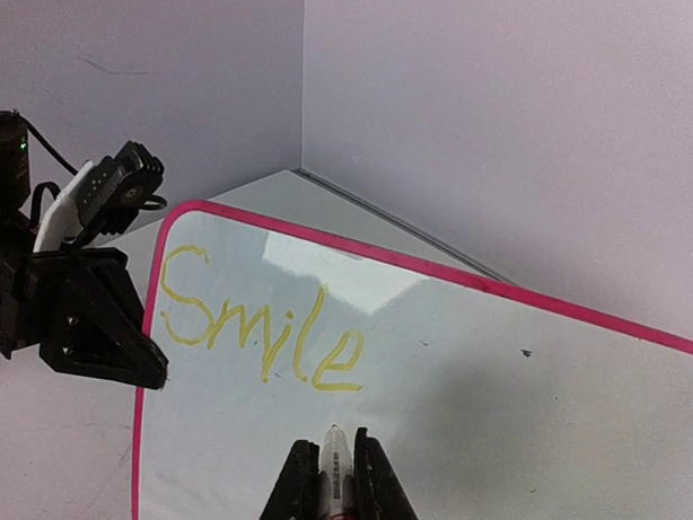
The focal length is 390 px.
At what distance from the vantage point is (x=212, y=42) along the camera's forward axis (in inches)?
22.51

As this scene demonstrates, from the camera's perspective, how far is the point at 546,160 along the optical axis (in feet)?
1.55

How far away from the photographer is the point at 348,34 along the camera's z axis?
0.62 m

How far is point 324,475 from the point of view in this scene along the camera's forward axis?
0.247 feet

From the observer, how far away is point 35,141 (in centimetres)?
43.0

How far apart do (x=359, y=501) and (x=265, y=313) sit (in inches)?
4.51

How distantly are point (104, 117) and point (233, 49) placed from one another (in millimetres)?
257

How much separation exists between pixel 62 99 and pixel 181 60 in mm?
206

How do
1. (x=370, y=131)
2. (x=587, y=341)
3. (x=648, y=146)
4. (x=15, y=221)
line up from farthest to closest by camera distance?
1. (x=370, y=131)
2. (x=648, y=146)
3. (x=15, y=221)
4. (x=587, y=341)

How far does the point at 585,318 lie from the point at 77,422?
45.1 cm

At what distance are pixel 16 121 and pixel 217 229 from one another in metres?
0.18

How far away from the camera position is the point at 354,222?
0.65 meters

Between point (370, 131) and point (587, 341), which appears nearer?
point (587, 341)

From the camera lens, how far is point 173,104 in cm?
58.1

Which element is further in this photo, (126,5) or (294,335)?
(126,5)

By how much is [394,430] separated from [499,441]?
0.05 metres

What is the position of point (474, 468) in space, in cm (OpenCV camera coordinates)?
(5.6, 9.1, 14.7)

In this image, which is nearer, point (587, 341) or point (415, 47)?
point (587, 341)

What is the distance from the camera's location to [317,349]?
0.540ft

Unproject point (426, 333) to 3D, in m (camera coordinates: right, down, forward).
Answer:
(0.032, 0.029, 0.152)

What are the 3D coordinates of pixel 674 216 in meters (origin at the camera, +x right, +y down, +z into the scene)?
(0.405, -0.054, 0.364)

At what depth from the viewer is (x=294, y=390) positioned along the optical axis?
6.64 inches

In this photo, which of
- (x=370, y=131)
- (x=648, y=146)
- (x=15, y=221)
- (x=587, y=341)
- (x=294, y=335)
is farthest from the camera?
(x=370, y=131)
